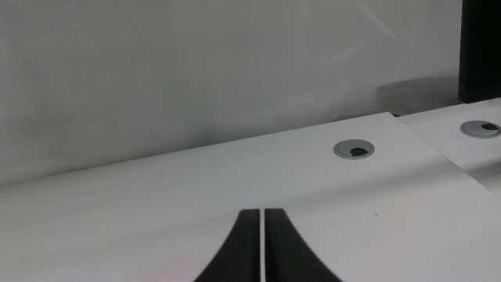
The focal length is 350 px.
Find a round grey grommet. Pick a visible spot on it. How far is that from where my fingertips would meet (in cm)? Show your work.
Where the fingertips would meet: at (267, 238), depth ≈ 11.9 cm
Round grey grommet: at (354, 149), depth ≈ 52.2 cm
Forward = object depth − fingertip depth = 52.2 − 11.9 = 40.3 cm
Right of the fingertips ≈ 15.2 cm
Down from the fingertips ≈ -2.3 cm
Distance = √(forward² + right² + down²) = √(40.3² + 15.2² + (-2.3)²) = 43.1 cm
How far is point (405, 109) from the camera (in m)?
0.69
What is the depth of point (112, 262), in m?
0.38
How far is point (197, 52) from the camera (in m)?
0.54
